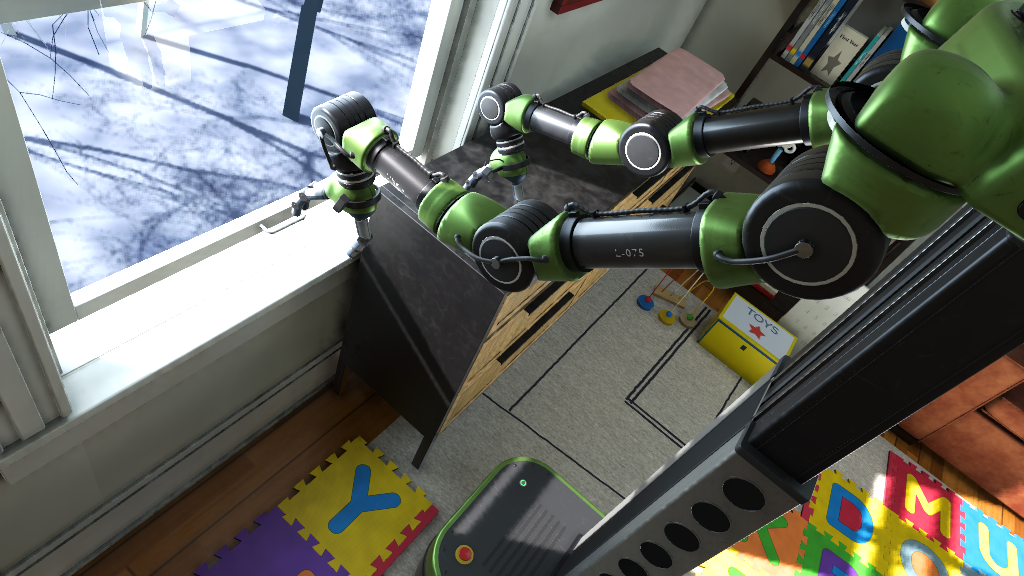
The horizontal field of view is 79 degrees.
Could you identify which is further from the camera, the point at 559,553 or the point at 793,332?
the point at 793,332

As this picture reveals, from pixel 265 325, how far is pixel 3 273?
0.669m

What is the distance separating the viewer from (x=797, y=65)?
2.465 meters

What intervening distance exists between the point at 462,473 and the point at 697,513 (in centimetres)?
110.4

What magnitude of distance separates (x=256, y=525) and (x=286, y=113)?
751.4 centimetres

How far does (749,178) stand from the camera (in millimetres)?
3062

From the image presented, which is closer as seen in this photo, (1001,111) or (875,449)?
(1001,111)

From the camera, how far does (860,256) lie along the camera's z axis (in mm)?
523

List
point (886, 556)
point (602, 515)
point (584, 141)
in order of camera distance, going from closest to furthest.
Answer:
1. point (584, 141)
2. point (602, 515)
3. point (886, 556)

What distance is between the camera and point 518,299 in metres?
1.494

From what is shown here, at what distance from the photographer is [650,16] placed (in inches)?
91.28

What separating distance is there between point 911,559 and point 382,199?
2.382m

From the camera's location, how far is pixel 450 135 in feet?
5.550

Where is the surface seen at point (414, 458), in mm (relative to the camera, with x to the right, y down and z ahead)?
(-304, 531, 1929)

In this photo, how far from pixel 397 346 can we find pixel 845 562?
1.823 meters

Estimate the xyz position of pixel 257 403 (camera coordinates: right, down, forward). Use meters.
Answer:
(-0.719, 0.326, 1.747)

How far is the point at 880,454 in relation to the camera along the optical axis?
267.7 centimetres

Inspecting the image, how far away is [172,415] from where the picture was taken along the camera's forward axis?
1.448m

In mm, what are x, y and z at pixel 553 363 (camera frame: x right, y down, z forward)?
(162, 294, 2413)

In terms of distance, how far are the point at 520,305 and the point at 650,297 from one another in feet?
4.513

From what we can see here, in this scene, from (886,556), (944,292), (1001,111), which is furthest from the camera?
(886,556)

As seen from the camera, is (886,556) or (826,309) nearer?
(886,556)

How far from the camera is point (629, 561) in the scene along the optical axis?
1194mm
